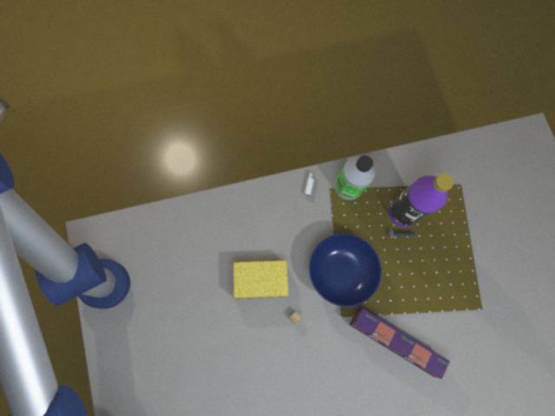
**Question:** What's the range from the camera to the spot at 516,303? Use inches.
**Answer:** 36.7 inches.

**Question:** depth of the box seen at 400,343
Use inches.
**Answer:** 33.4 inches.

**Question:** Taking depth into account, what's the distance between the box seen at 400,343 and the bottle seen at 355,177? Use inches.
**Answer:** 13.1 inches.

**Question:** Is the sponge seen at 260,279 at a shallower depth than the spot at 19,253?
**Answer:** No.

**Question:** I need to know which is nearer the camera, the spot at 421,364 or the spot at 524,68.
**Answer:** The spot at 421,364.

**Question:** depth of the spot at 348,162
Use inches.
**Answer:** 34.4 inches.

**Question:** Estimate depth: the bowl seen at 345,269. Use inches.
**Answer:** 36.2 inches.

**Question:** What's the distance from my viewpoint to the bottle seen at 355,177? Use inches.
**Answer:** 33.8 inches.

